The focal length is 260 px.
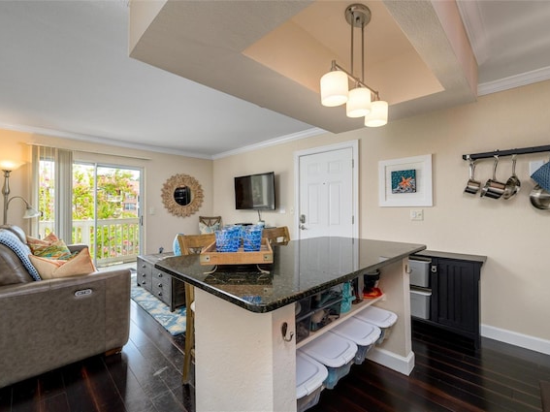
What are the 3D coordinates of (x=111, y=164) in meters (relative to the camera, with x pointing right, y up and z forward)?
(-2.88, 0.73, 4.63)

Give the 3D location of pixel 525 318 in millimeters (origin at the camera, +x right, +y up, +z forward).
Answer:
(2122, -954, 2208)

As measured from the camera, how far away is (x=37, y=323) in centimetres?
174

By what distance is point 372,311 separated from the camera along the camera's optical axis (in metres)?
1.82

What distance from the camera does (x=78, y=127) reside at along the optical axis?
150 inches

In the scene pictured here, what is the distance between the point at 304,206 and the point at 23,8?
3.27 meters

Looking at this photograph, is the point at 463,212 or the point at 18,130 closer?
the point at 463,212

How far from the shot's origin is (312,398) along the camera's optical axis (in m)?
1.20

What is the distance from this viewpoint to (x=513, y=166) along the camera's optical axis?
2.22 meters

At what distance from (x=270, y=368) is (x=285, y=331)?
136 millimetres

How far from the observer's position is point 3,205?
142 inches

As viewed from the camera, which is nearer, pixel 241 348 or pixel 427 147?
pixel 241 348

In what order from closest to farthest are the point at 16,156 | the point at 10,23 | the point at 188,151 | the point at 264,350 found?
the point at 264,350, the point at 10,23, the point at 16,156, the point at 188,151

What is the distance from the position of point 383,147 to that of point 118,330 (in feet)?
10.4

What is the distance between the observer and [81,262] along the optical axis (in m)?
1.99

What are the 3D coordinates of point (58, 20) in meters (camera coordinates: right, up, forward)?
(-1.37, 1.17, 1.66)

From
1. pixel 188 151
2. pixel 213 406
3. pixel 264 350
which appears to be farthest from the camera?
pixel 188 151

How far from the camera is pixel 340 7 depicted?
1.57m

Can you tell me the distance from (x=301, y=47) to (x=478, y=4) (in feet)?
3.45

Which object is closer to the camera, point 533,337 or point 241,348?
point 241,348

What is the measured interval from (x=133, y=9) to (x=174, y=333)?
2.45 m

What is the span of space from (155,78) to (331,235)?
268 cm

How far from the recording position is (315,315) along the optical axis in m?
1.32
